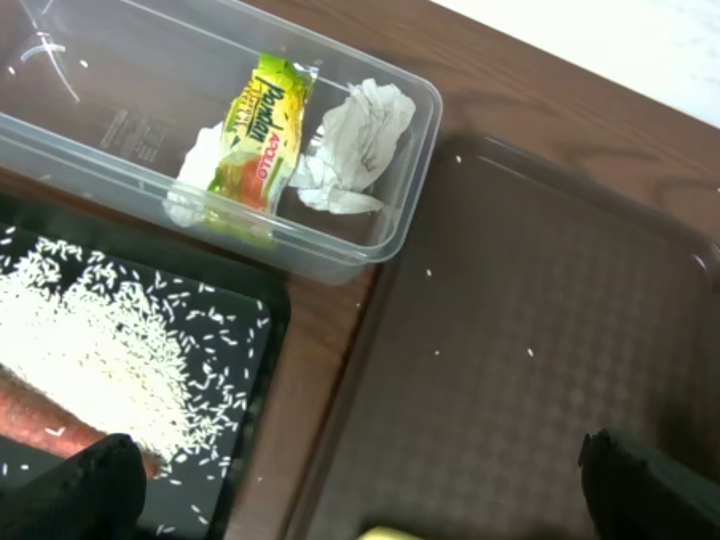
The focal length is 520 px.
closer to viewer point 548,477 vs point 34,493: Point 34,493.
foreground pick, point 475,402 vs point 547,183: Point 475,402.
point 249,344 observed depth: 0.357m.
estimated depth of point 505,359: 0.392m.
point 285,445 observed depth: 0.343m.
point 547,183 ↔ point 475,402 distance: 0.201m.
